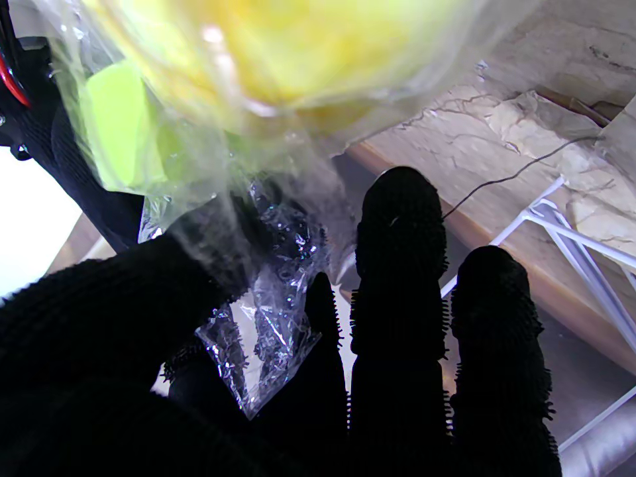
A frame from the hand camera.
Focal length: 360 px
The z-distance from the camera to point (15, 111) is 17.8 cm.
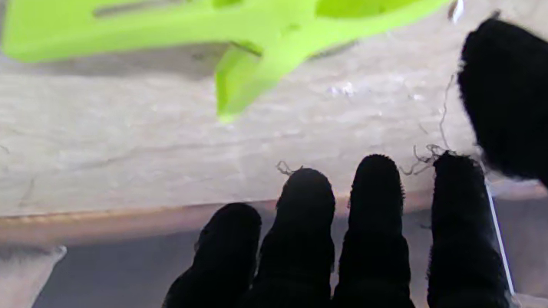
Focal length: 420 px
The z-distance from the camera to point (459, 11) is 17.1 cm.
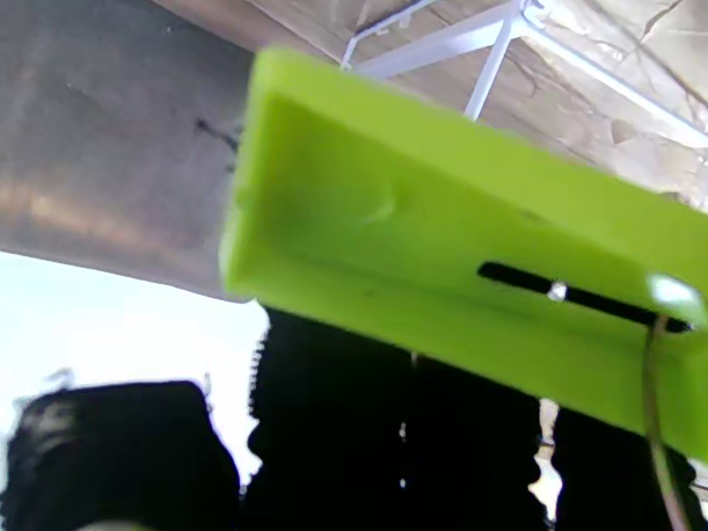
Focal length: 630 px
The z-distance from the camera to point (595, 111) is 26.5 cm.
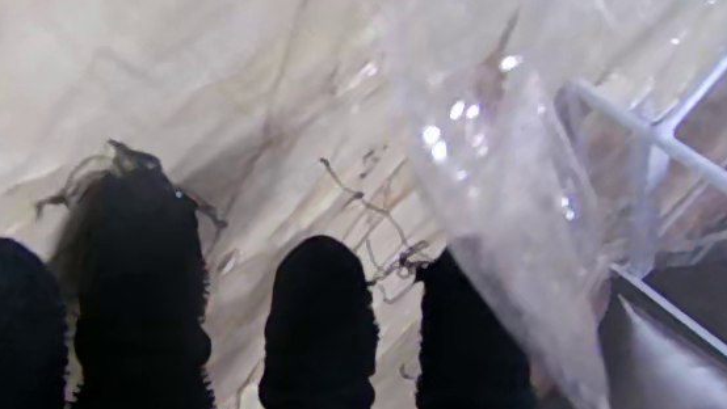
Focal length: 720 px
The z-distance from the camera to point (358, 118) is 16.4 cm.
